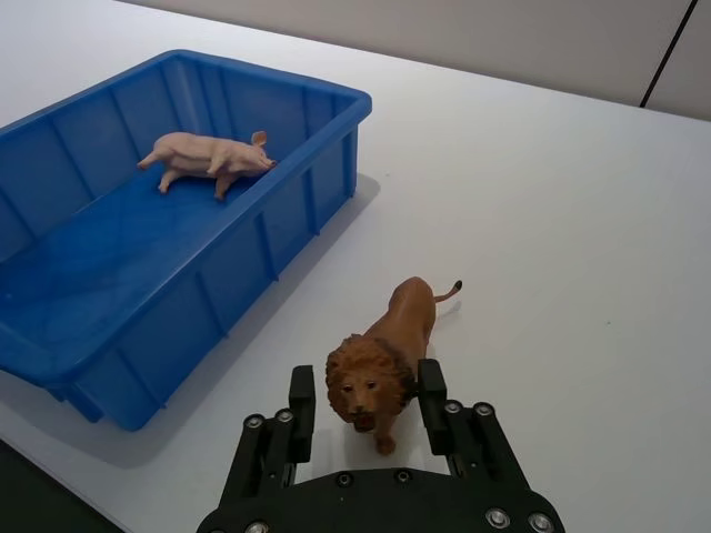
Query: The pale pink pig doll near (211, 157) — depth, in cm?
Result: 31.6cm
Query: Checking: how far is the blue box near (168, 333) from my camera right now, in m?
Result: 0.194m
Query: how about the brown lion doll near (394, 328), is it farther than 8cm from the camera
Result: Yes
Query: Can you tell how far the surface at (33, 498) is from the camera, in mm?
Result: 182mm
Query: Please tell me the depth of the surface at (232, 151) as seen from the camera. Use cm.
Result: 31.6cm
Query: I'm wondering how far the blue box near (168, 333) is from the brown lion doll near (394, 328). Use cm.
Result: 10.1cm
